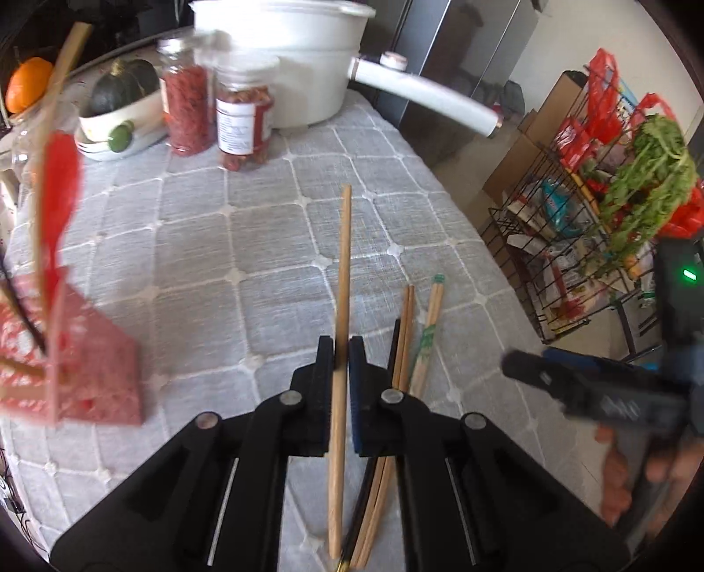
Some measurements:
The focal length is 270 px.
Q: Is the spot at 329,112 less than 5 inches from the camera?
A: nope
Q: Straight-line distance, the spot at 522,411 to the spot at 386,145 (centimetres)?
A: About 35.4 centimetres, straight-line.
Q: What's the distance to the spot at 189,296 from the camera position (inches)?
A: Estimated at 7.3 inches.
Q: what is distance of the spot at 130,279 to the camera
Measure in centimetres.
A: Maybe 17.7 centimetres.
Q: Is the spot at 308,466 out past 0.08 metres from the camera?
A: yep
